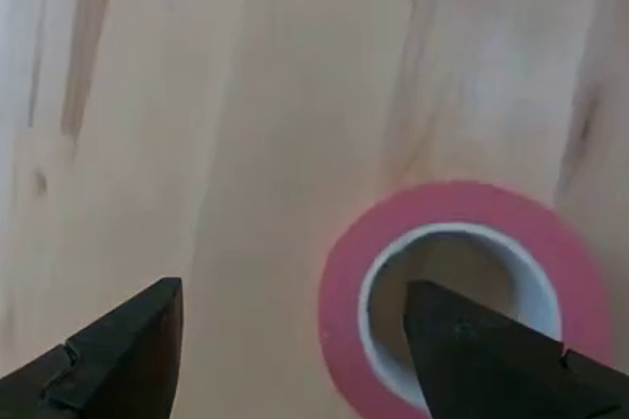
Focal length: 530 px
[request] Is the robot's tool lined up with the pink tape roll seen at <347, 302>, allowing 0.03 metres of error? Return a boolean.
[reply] true
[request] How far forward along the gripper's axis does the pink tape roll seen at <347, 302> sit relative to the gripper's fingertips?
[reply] ~0.011 metres
